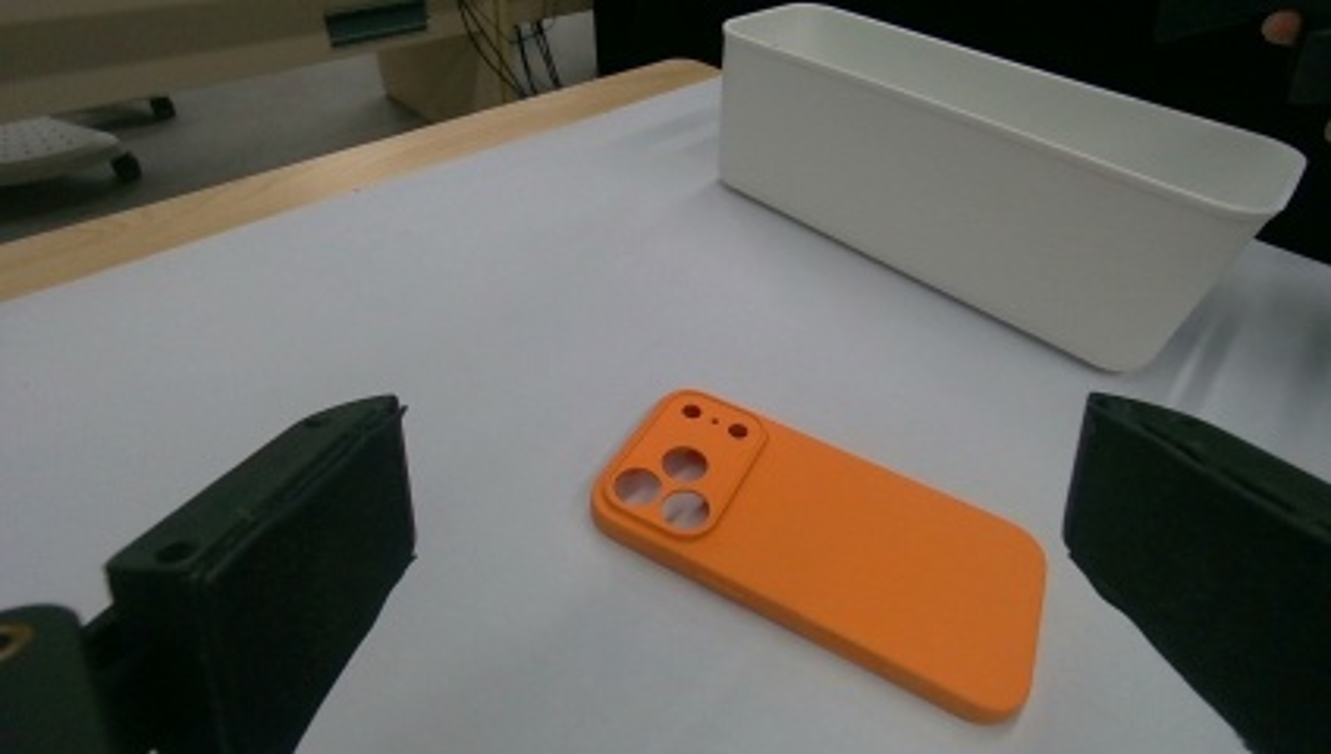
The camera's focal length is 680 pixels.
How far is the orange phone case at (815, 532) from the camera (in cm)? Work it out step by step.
Physical span: about 14.8 cm
Opposite edges: (632, 439), (1035, 645)
Span in pixels = sqrt((1035 - 632)^2 + (645 - 439)^2) = 453 px
Depth = focal length * physical span / span in pixels = 680 * 14.8 / 453 = 22.2 cm
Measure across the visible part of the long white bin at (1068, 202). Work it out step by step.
Physical span: about 25.5 cm
Opposite edges: (722, 114), (1227, 265)
Span in pixels = sqrt((1227 - 722)^2 + (265 - 114)^2) = 527 px
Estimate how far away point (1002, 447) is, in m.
0.29
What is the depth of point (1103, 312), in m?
0.31
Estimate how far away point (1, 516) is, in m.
0.23
